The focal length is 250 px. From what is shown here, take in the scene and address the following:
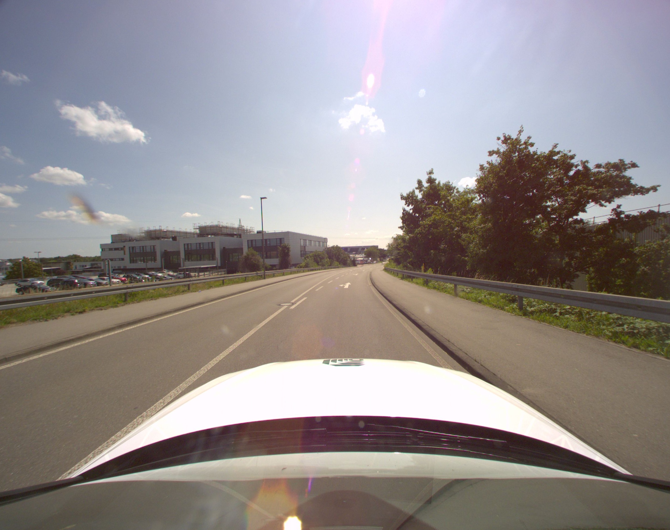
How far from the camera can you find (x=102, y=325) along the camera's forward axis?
6.08 metres

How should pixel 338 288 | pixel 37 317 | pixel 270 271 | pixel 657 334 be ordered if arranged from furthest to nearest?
pixel 270 271 > pixel 338 288 > pixel 37 317 > pixel 657 334

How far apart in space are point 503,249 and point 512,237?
75 centimetres

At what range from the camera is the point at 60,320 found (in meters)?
6.86

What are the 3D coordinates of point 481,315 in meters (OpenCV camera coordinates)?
(3.61, 1.30, 6.37)

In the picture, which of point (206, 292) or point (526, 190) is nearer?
point (526, 190)

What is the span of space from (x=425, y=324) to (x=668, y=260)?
216 inches

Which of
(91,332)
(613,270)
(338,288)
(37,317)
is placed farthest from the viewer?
(338,288)

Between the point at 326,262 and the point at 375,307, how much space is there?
62.0 meters

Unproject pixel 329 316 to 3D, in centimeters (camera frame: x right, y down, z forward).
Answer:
(-30, 151, 727)

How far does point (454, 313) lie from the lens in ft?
22.1

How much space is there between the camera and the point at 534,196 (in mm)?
9775

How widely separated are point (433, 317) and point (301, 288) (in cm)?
1049

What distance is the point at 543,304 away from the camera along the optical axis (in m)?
6.30

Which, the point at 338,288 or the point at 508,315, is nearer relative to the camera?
the point at 508,315

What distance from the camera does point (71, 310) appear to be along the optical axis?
7.71 meters

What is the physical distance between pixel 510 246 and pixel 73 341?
565 inches

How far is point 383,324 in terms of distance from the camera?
629cm

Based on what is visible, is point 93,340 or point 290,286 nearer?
point 93,340

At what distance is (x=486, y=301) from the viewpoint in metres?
7.84

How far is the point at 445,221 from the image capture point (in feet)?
62.4

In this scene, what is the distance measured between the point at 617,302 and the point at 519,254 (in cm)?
702

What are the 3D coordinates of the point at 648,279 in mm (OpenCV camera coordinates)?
(7678, 388, 6230)
